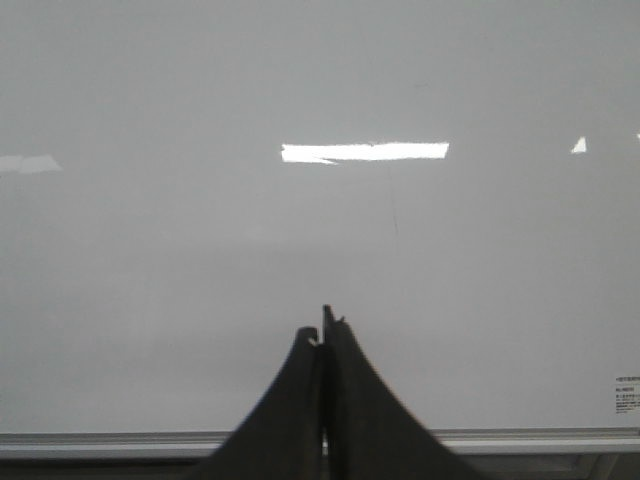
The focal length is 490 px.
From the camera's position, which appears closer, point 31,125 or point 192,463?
point 31,125

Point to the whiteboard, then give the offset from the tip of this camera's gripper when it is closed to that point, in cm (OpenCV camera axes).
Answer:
[151, 251], offset (-12.1, -1.5, 23.8)

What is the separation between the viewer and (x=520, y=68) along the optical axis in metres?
0.338

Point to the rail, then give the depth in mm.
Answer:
(121, 440), 370 mm

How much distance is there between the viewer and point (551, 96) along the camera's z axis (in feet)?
1.110

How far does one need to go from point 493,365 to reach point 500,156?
14.8 cm

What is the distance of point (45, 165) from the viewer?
0.353 metres

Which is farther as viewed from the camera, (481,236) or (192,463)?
(192,463)

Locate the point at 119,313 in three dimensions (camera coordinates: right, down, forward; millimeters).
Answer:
(-143, 61, 358)

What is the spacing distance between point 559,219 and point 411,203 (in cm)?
10.2

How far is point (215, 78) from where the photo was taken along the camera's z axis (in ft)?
1.133

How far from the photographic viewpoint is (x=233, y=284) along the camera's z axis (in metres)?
0.354

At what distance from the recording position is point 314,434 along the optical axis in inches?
2.84

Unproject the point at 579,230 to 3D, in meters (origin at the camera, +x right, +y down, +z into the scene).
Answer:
(0.182, 0.001, 0.344)

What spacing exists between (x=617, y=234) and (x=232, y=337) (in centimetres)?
27.9

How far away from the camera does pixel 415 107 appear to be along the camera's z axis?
0.341 metres

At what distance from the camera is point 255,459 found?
0.064 meters

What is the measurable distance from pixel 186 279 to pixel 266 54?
16.8 cm
